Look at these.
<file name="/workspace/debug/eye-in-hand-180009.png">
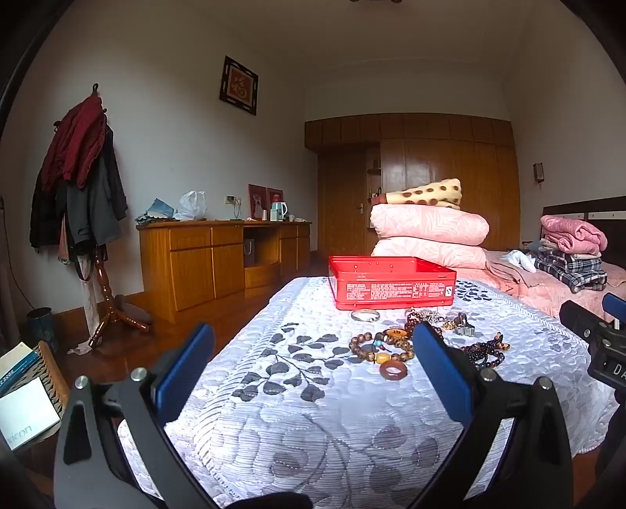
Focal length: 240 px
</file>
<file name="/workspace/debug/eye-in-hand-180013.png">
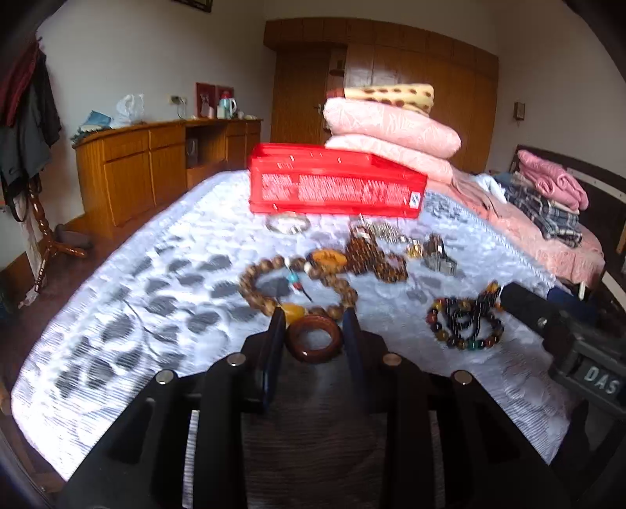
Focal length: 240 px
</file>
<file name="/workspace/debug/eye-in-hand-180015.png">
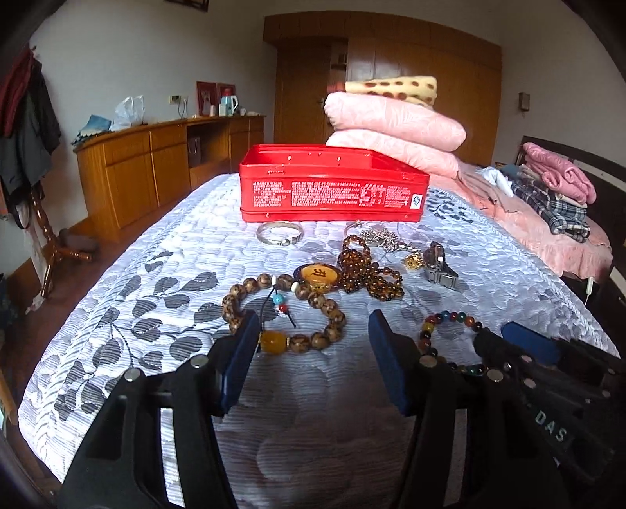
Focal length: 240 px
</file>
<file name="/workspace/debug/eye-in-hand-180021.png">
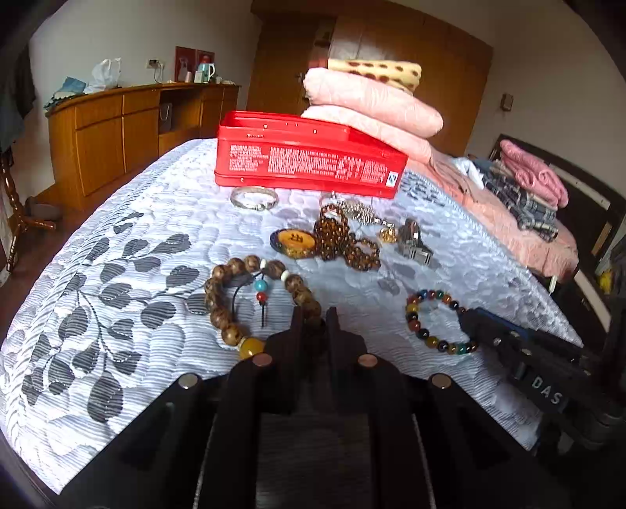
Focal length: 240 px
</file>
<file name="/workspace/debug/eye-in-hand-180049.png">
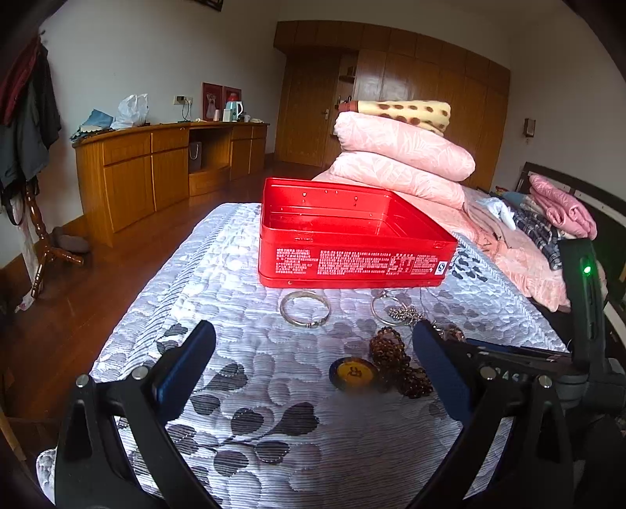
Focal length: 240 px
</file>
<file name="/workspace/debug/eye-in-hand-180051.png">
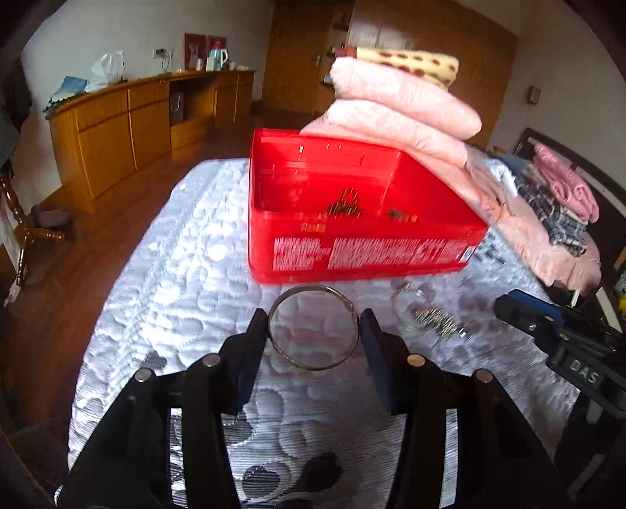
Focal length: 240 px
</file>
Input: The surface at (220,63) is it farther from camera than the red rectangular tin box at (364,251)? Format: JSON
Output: {"answer": true}
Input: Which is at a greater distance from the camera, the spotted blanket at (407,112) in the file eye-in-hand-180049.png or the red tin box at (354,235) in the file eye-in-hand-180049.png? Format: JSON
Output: {"answer": "spotted blanket"}
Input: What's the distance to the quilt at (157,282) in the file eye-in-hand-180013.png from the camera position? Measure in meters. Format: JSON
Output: {"answer_m": 0.15}
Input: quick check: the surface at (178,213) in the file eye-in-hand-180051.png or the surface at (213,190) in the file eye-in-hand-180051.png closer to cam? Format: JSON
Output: {"answer": "surface at (178,213) in the file eye-in-hand-180051.png"}
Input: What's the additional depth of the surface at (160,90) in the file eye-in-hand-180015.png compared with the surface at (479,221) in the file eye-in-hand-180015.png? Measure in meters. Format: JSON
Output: {"answer_m": 1.09}
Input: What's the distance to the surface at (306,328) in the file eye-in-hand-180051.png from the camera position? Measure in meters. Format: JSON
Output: {"answer_m": 0.17}
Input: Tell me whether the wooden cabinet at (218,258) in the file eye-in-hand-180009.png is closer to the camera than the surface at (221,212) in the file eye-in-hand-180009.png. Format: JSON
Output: {"answer": true}
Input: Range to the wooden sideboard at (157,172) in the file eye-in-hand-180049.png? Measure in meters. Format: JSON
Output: {"answer_m": 1.29}
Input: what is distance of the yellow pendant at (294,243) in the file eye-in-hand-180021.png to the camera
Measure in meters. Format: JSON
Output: {"answer_m": 0.18}
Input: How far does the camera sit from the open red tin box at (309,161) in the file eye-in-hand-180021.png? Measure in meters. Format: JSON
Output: {"answer_m": 0.26}
